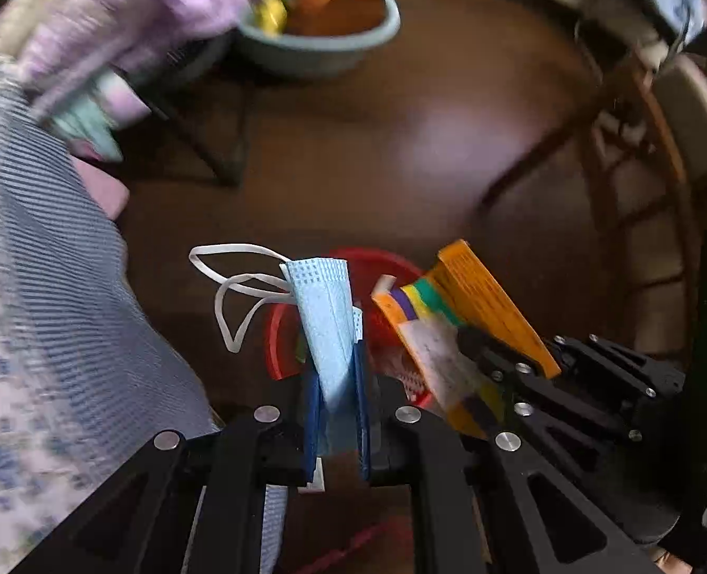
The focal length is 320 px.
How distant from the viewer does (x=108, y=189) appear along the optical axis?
0.342 meters

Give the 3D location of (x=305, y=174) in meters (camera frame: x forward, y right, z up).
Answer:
(0.562, -0.087, 0.205)

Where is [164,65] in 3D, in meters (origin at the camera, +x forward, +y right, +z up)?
(0.236, -0.196, 0.230)

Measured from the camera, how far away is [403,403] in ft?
0.280

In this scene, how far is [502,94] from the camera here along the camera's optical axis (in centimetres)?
67.9

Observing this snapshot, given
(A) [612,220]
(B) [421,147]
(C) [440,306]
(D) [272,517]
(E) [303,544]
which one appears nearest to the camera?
(C) [440,306]

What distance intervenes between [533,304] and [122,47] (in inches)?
29.66

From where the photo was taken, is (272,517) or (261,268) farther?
(261,268)

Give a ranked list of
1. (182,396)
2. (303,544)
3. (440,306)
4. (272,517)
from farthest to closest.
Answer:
(303,544) → (182,396) → (272,517) → (440,306)

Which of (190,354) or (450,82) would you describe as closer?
(190,354)

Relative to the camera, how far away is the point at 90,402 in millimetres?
159

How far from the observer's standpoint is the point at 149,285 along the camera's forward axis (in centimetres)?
49.3

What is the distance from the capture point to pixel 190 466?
62mm

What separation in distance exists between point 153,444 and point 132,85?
0.359 meters

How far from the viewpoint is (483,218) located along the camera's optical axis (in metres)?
0.598

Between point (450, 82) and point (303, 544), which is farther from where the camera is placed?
point (450, 82)

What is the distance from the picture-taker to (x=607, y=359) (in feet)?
0.413

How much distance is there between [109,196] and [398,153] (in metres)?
0.518

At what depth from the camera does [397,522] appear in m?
0.476

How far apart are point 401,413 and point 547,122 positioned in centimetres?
93.6

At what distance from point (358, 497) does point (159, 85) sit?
0.665 meters

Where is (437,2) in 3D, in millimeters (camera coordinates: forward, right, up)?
(733, 295, 928)

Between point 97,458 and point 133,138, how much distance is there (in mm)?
661
